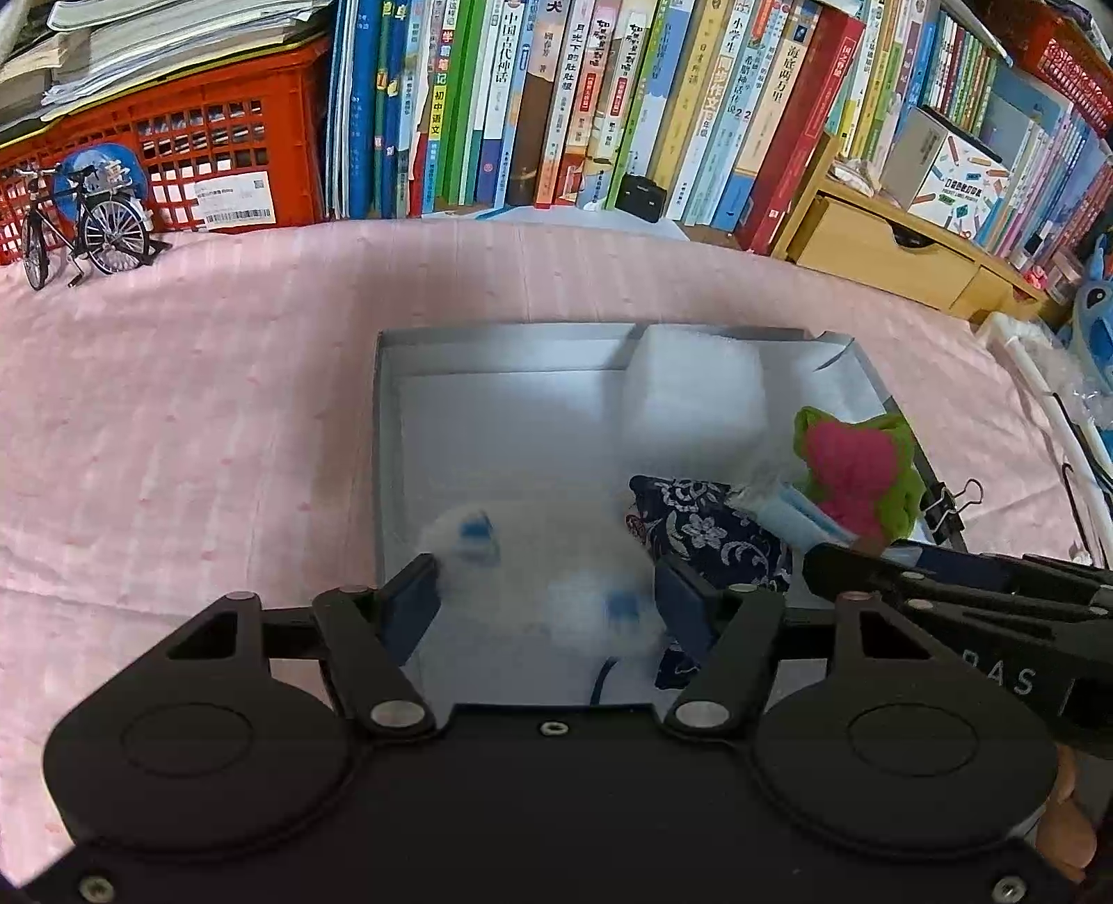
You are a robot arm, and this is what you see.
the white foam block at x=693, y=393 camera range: 225 mm
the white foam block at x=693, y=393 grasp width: 69 mm
